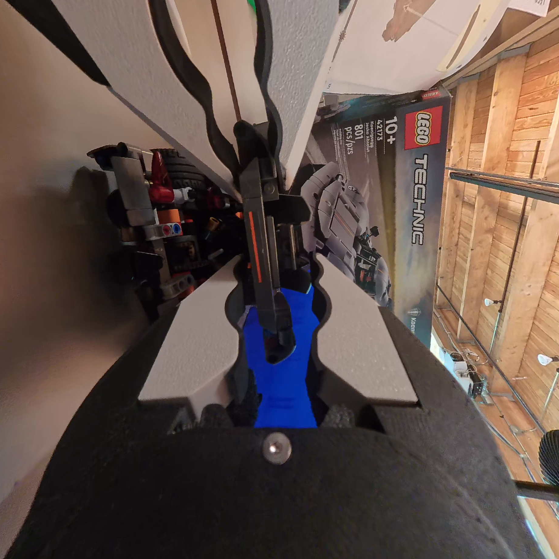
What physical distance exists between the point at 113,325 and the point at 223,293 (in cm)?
8.8

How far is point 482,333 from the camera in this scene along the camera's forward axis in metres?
4.587

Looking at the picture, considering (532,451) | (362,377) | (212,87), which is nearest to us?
(362,377)

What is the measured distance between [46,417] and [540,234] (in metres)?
4.138

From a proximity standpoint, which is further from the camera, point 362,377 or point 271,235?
point 271,235

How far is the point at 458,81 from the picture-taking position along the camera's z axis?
4.275 m

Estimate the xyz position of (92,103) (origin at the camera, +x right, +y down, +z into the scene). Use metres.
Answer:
(-0.106, -0.100, 0.138)

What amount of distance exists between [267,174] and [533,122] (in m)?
4.695

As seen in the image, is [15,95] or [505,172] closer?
[15,95]

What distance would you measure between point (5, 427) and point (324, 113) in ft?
1.346

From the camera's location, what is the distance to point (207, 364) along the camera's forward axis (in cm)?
7.1

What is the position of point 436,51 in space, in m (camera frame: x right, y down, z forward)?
(0.151, -0.222, 0.237)

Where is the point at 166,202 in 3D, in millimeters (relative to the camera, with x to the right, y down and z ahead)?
(-63, -43, 136)

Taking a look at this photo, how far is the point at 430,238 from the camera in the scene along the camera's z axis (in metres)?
0.354

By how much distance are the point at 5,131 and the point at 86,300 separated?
0.079 m

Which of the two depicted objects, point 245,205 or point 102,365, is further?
point 102,365

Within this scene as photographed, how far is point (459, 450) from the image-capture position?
0.053 metres

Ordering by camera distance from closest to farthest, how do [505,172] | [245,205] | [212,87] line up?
[245,205] → [212,87] → [505,172]

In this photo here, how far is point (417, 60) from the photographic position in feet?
0.775

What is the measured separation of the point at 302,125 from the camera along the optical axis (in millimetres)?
88

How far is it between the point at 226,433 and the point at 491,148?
4.997m

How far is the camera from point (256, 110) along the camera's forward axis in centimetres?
41.5

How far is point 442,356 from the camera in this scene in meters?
4.795
